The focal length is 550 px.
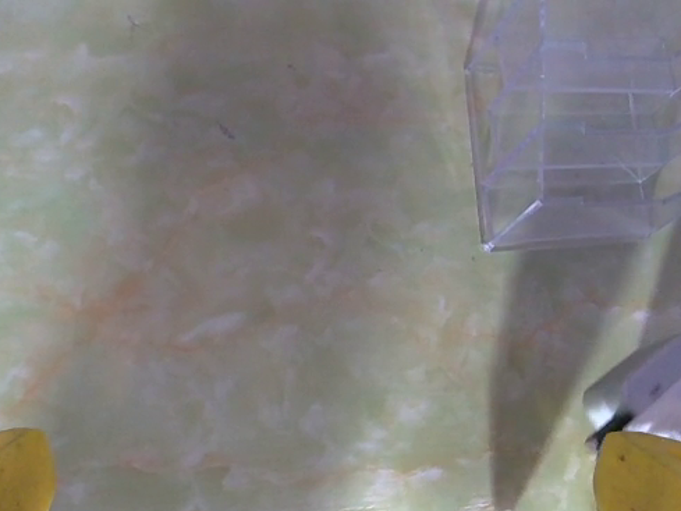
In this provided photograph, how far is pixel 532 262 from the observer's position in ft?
0.954

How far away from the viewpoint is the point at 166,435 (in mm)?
230

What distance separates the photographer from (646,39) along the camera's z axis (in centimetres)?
31.7

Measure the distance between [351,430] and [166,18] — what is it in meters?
0.207

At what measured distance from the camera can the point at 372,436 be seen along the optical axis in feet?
0.846

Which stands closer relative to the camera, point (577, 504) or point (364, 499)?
point (364, 499)

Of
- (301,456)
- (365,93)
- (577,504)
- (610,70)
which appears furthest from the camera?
(610,70)

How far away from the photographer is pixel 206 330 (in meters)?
0.238

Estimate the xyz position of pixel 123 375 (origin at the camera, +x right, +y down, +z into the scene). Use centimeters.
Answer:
(-9.2, 5.1, 22.6)

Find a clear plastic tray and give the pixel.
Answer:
(602,100)

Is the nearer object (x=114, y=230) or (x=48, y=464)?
(x=48, y=464)

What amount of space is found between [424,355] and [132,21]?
0.205 meters

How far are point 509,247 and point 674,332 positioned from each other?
0.117 metres

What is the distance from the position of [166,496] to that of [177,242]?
0.108 meters

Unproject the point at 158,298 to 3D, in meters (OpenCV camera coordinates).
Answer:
(-0.079, 0.019, 0.233)

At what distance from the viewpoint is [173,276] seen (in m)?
0.236

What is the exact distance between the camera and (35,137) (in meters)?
0.222

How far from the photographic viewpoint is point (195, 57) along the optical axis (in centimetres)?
24.5
